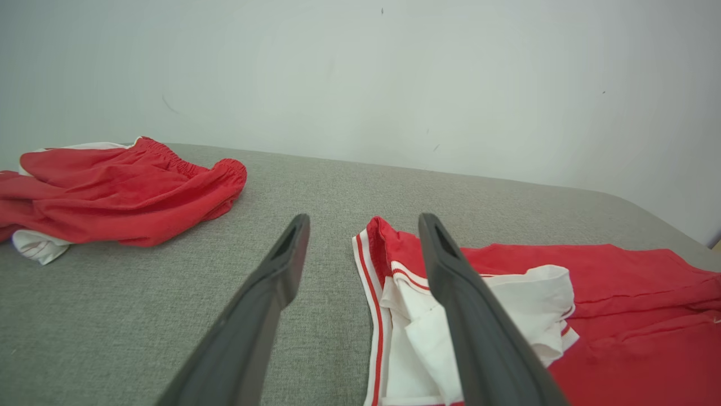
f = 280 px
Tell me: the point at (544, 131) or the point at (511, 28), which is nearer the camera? the point at (511, 28)
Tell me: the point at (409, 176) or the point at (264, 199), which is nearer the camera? the point at (264, 199)
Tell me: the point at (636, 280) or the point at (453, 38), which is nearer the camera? the point at (636, 280)
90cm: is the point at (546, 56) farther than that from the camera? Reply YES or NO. NO
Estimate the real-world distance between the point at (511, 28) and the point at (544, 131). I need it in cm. 25cm
